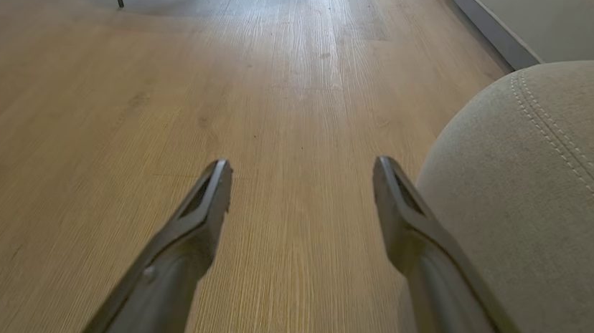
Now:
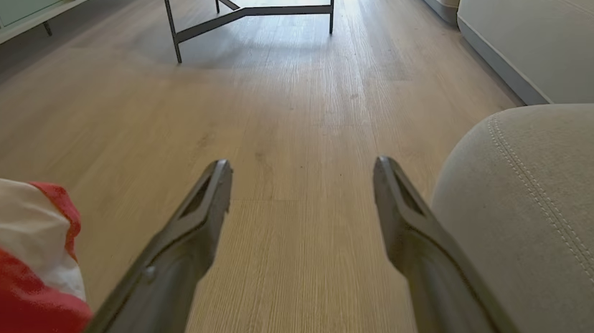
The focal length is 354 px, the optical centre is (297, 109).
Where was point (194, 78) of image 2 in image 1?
[136, 25]
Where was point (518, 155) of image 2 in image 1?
[577, 138]
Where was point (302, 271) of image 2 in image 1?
[242, 272]
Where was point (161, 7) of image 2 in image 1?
out of view
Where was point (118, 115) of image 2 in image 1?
[34, 65]
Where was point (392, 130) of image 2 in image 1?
[366, 96]
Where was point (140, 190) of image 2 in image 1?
[47, 159]
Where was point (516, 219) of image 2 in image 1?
[585, 254]
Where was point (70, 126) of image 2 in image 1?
out of view
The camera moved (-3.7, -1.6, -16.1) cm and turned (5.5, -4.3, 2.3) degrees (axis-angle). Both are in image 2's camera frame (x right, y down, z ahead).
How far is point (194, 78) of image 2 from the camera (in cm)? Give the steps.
Match in image 1: (136, 25)
Lens distortion: small
Without the rotation = (136, 25) rotated by (-5.5, 4.3, -2.3) degrees = (167, 68)
Parallax in x = 167 - 194 = -27 px
Pixels from centre = 167 - 297 = -130 px
Depth = (focal length * move right - pixels from centre * move ahead) / parallax = (354 * (-3.7) - (-130) * (-16.1)) / (-27) = (-1309.8 - 2093) / (-27) = -3402.8 / (-27) = 126.0 cm
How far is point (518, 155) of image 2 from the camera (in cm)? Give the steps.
Match in image 1: (577, 138)
Lens distortion: small
Without the rotation = (577, 138) rotated by (-5.5, 4.3, -2.3) degrees = (628, 163)
Parallax in x = 628 - 518 = 110 px
Pixels from centre = 628 - 297 = 331 px
Depth = (focal length * move right - pixels from centre * move ahead) / parallax = (354 * (-3.7) - 331 * (-16.1)) / 110 = (-1309.8 - (-5329.1)) / 110 = 4019.3 / 110 = 36.5 cm
